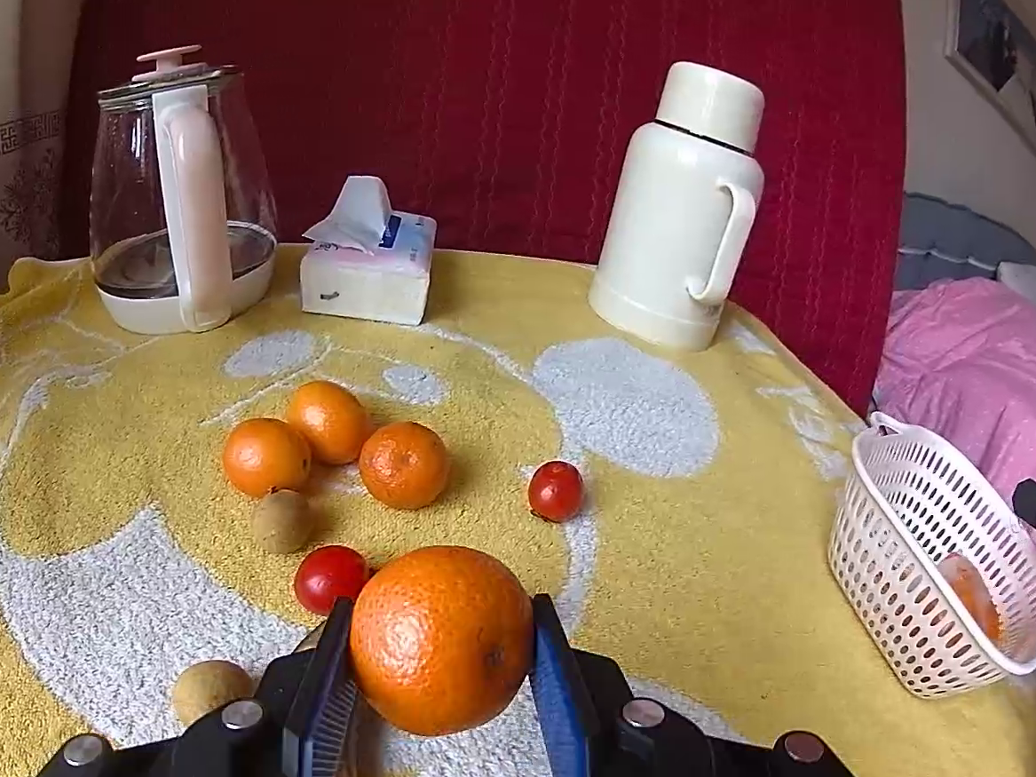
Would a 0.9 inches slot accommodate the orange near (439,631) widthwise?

no

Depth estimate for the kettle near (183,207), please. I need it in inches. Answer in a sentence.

The camera depth at the kettle near (183,207) is 10.2 inches.

